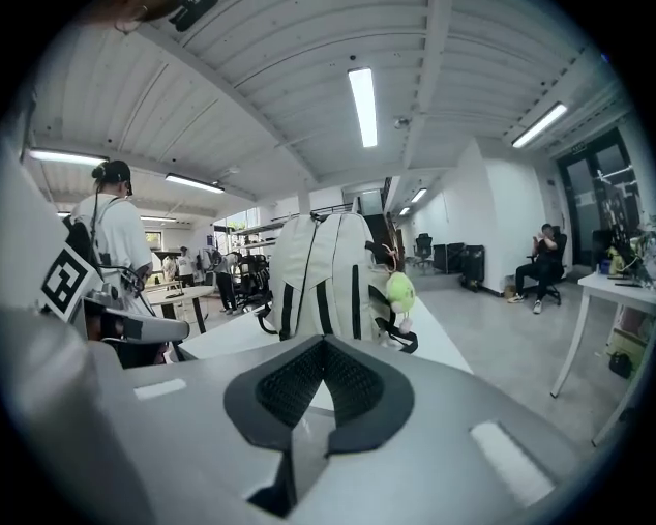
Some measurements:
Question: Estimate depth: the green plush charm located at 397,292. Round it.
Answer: 0.3 m

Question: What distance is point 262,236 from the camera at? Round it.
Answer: 3.8 m

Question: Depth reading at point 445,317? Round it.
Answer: 1.9 m

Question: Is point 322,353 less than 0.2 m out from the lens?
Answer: yes

